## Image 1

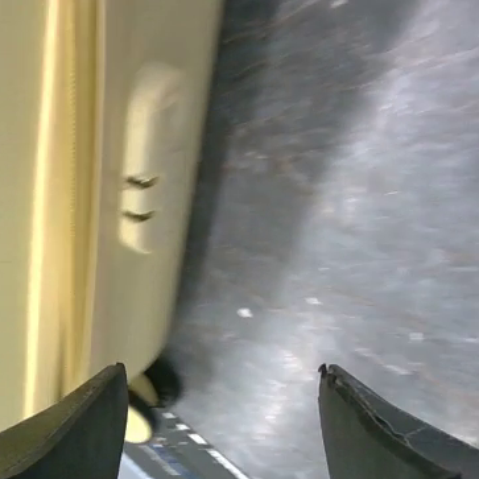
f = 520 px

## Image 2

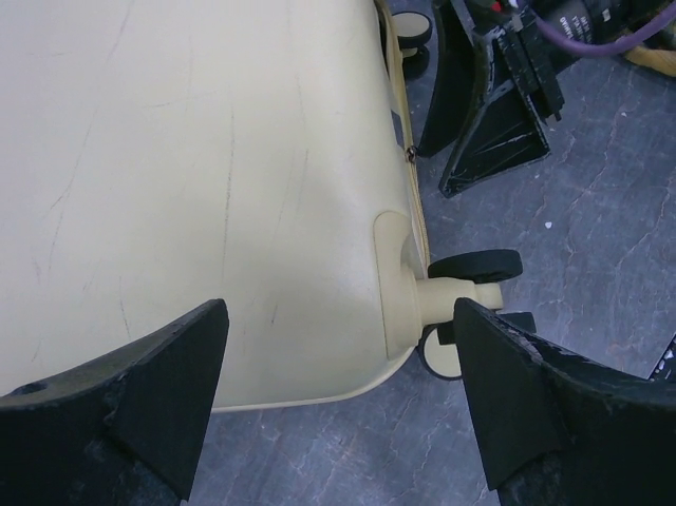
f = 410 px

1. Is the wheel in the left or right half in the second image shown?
Right.
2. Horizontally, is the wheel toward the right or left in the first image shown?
Left.
